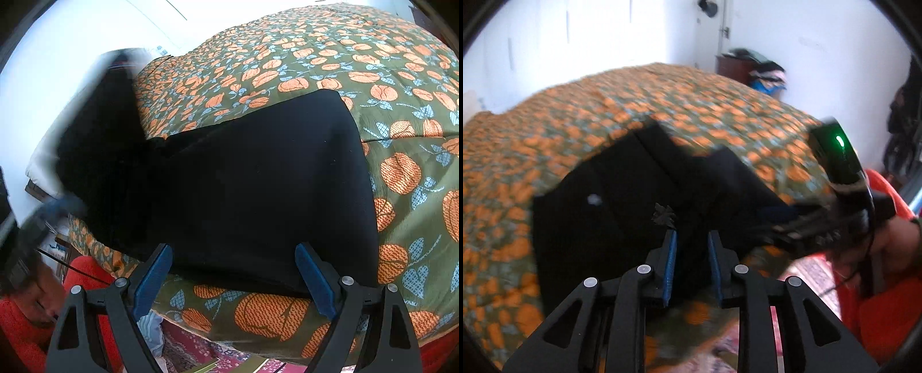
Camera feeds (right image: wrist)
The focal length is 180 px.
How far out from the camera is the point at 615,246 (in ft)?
0.633

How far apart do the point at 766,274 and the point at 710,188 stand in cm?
14.1

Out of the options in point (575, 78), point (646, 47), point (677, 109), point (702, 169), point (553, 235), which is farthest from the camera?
point (646, 47)

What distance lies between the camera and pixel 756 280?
0.069 meters

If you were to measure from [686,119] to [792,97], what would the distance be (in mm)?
1547

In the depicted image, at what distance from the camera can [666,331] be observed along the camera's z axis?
0.137 metres

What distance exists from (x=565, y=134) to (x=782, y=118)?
67.1 centimetres

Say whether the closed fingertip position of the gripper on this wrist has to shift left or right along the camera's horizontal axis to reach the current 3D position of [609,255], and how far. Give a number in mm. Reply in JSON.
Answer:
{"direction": "left", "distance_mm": 94}

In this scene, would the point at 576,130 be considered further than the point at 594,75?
No

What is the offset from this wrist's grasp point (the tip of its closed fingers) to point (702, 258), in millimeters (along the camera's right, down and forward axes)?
(16, 40, 54)

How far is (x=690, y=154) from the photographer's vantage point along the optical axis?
321 mm

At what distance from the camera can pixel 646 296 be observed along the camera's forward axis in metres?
0.067

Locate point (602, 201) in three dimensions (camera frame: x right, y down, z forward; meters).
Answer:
(-0.129, 0.016, 0.241)

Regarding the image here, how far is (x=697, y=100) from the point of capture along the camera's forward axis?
544mm

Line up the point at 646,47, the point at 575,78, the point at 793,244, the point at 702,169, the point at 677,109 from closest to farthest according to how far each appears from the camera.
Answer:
the point at 793,244
the point at 702,169
the point at 677,109
the point at 575,78
the point at 646,47

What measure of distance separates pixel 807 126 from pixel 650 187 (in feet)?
1.666

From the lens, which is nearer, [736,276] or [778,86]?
[736,276]

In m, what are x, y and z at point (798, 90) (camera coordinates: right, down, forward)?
(1.058, -0.956, 1.238)

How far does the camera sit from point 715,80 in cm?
78.4

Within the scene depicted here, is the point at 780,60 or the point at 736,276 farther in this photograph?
the point at 780,60

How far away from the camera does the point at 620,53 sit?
1.469 metres

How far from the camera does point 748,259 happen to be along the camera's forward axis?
19.2 cm

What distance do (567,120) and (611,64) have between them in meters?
1.607

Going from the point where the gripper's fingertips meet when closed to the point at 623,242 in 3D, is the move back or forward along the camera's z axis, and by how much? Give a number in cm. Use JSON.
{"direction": "forward", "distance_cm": 6.8}

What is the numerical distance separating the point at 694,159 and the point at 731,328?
264mm

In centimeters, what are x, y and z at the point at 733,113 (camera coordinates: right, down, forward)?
(13.4, -22.9, 47.8)

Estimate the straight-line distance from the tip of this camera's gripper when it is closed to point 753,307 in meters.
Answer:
0.081
